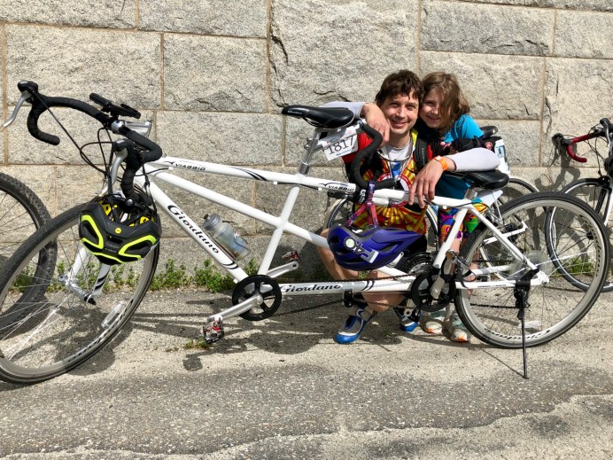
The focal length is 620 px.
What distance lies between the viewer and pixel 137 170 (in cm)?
276

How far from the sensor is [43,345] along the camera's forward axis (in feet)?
10.8

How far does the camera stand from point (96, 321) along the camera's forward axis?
3513 mm

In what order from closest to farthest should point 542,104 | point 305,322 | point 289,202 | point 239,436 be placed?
point 239,436
point 289,202
point 305,322
point 542,104

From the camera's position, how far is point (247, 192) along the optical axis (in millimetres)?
4448

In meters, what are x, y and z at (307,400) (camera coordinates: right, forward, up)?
(0.01, 3.00, -0.82)

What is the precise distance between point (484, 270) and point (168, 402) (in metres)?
1.90

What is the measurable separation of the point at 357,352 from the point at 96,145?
2176 mm

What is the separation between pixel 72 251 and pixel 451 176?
227cm

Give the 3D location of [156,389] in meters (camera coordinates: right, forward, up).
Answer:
(-0.74, 3.05, -0.78)

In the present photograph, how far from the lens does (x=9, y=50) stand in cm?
385

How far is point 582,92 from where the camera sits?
497 centimetres

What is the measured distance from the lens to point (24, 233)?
4.05m

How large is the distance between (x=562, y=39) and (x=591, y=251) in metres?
1.69

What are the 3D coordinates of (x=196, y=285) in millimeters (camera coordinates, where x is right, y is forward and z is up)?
(-797, 4473, -403)

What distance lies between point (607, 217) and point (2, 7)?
464cm

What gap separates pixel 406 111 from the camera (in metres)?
3.53

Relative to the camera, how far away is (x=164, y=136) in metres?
4.19

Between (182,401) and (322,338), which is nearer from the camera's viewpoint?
(182,401)

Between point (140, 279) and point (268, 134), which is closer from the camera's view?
point (140, 279)

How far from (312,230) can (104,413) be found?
221cm

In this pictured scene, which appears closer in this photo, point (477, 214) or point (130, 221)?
point (130, 221)

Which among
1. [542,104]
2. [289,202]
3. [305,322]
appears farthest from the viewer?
[542,104]
